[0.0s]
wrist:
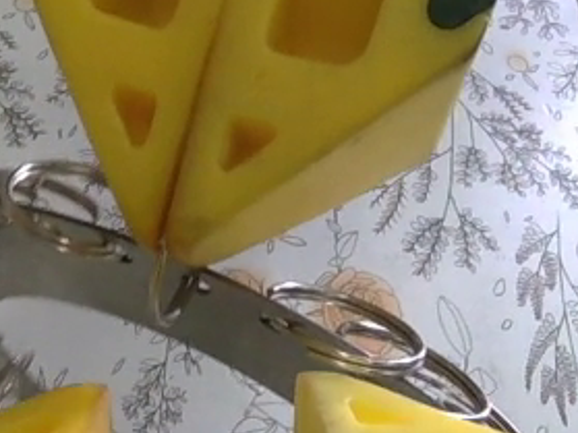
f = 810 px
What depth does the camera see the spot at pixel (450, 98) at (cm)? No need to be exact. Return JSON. {"value_cm": 8}
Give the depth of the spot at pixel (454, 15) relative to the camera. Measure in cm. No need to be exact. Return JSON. {"value_cm": 8}
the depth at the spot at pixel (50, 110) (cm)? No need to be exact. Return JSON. {"value_cm": 28}
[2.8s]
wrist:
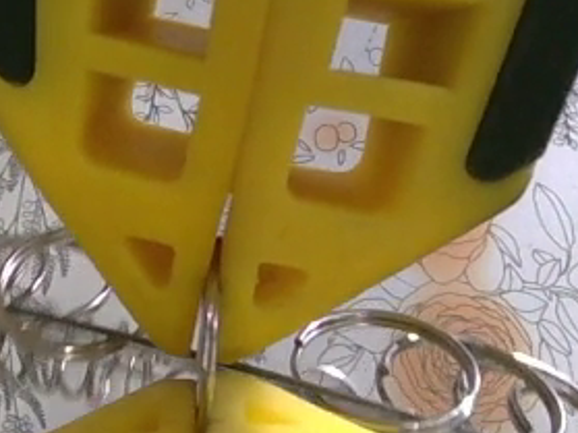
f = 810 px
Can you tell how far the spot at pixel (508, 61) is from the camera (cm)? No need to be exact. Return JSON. {"value_cm": 7}
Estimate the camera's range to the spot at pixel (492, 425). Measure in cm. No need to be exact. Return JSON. {"value_cm": 23}
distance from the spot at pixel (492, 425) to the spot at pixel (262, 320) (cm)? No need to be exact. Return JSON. {"value_cm": 17}
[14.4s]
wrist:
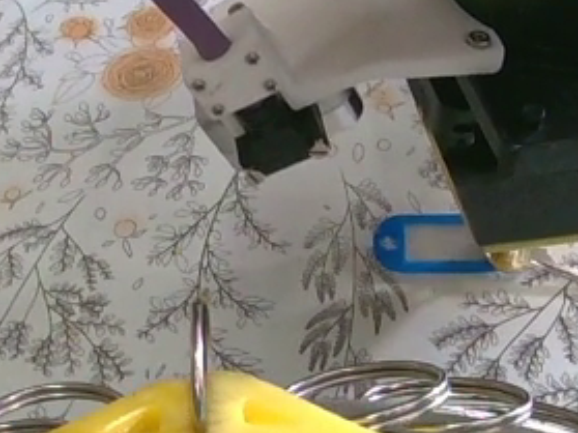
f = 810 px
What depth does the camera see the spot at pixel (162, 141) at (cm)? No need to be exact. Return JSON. {"value_cm": 35}
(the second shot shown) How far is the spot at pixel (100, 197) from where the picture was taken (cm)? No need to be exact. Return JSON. {"value_cm": 8}
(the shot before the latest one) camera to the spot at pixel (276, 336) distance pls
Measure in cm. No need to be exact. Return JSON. {"value_cm": 8}
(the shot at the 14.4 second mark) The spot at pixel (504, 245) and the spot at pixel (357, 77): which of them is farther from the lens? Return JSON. {"value": "spot at pixel (504, 245)"}
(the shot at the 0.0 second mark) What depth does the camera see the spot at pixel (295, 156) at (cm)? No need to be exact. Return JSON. {"value_cm": 8}
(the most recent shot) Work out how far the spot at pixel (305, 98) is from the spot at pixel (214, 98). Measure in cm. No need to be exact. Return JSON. {"value_cm": 2}
